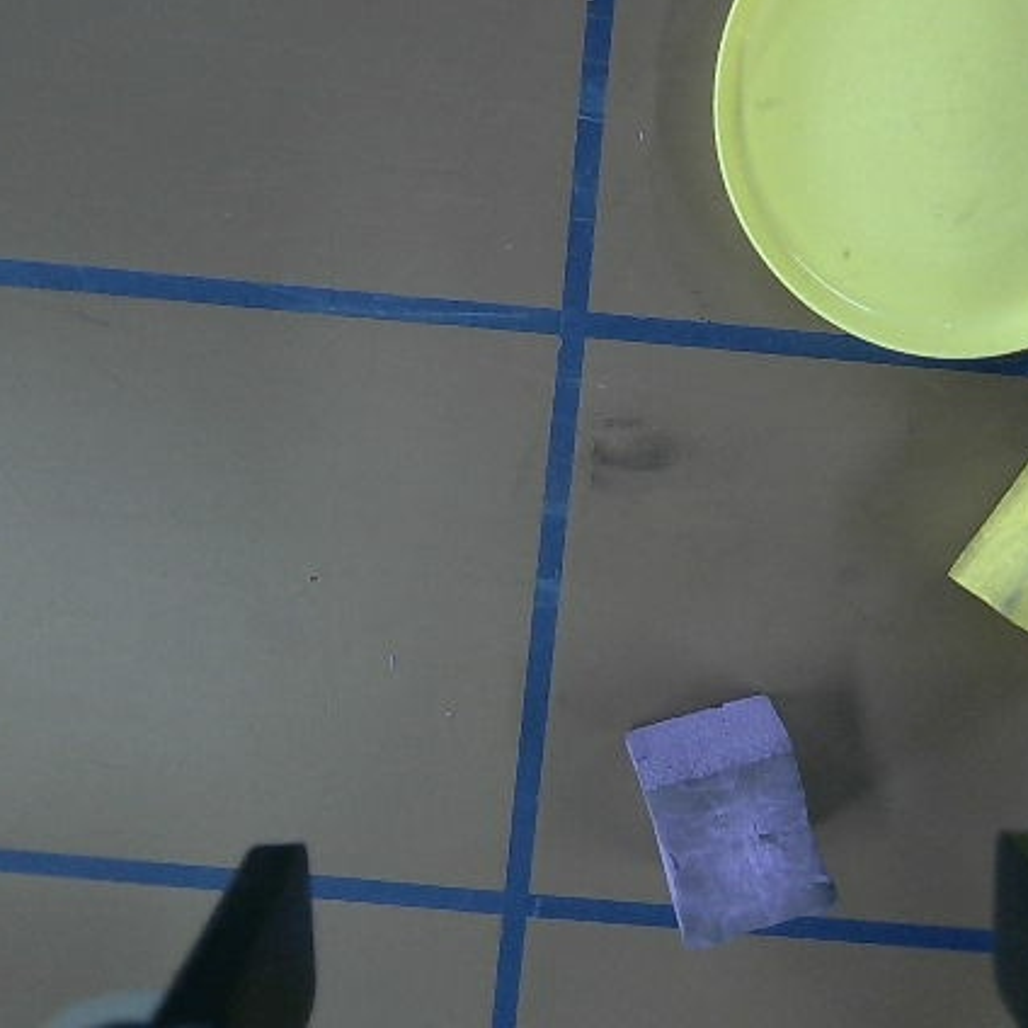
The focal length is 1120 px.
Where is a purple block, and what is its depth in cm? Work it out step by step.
Location: (718, 779)
Edges: (698, 713), (763, 927)
Apparent size = sqrt((763 - 698)^2 + (927 - 713)^2) = 224 px
True size: about 7.9 cm
Distance from the camera = focal length * true size / apparent size = 1120 * 7.9 / 224 = 39.5 cm
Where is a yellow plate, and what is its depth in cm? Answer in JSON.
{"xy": [968, 105], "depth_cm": 41.7}
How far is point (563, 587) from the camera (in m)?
0.442
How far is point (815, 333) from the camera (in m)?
0.430
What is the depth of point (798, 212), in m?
0.420
